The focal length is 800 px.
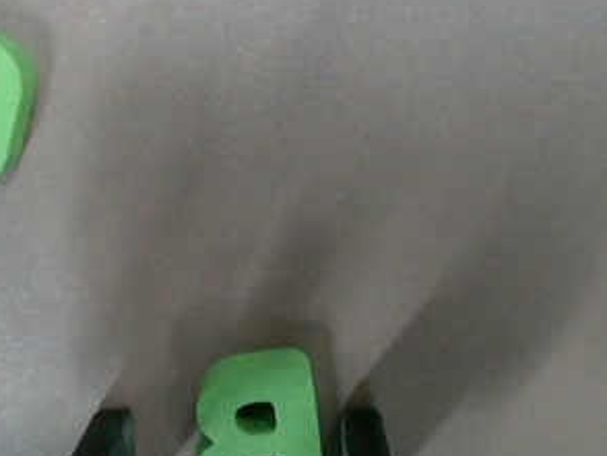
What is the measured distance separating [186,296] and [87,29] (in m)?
0.05

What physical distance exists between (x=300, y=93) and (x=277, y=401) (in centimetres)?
5.6

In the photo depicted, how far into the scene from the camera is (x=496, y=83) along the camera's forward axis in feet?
0.46

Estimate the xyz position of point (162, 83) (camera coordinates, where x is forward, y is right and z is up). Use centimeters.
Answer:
(13.7, -2.5, 2.5)

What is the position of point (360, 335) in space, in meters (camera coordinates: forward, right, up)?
(0.152, 0.011, -0.020)

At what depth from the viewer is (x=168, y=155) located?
0.14 meters

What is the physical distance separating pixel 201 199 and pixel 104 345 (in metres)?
0.03

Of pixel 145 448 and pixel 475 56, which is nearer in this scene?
pixel 475 56

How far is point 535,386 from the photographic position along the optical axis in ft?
0.51

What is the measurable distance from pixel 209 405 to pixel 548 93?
83mm

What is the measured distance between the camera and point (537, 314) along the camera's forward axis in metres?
0.15

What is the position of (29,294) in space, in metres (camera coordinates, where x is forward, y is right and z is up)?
(0.148, -0.051, -0.012)

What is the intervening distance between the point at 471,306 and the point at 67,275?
0.07m

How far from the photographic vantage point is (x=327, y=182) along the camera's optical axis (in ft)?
0.47

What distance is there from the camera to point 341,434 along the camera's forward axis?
0.520 feet

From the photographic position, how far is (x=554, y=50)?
5.42 inches

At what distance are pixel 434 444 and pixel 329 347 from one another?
29mm

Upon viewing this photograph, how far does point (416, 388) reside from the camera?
156 mm

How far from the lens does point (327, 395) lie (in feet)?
0.51
